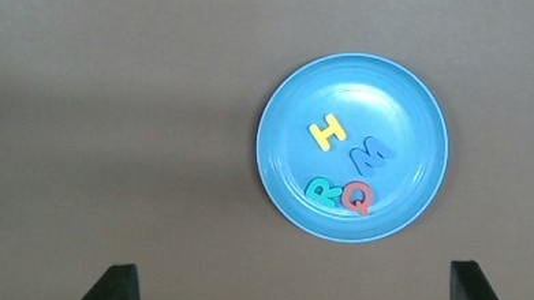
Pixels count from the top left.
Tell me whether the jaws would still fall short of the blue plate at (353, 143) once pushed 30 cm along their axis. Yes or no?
yes
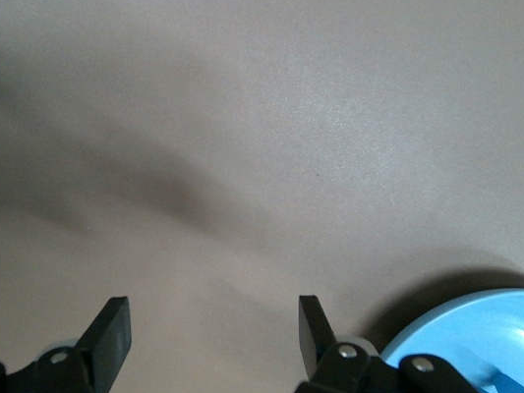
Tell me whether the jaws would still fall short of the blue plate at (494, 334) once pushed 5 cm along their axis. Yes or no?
yes
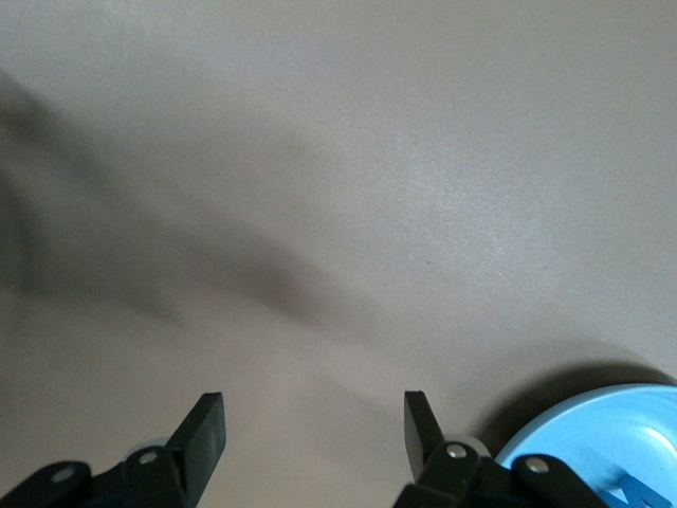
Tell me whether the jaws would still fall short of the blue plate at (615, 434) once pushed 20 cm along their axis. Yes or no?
no
